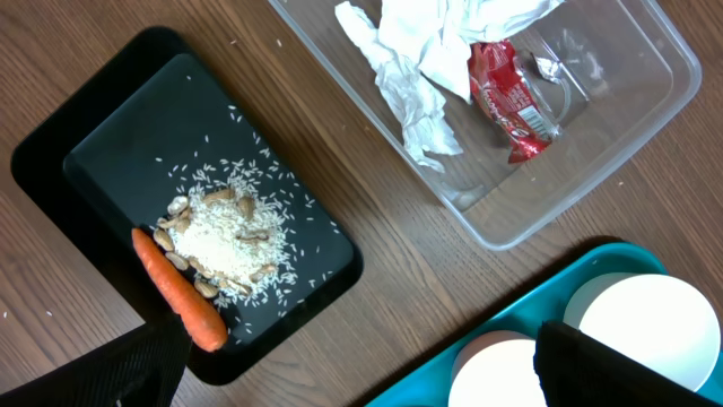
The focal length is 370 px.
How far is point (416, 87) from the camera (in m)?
0.288
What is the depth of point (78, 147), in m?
0.335
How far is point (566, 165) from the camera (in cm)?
33.9
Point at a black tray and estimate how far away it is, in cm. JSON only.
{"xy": [141, 114], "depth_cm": 33.1}
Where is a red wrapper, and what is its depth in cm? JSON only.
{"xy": [501, 91], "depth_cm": 31.0}
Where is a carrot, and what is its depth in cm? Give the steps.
Pixel: (205, 326)
Endpoints: (138, 228), (220, 347)
Apparent size = √((220 − 138)² + (347 − 228)²) = 145 px
Real size ≈ 13.2 cm
Distance from the camera = focal length × real size / apparent size = 370 × 13.2 / 145 = 33.7 cm
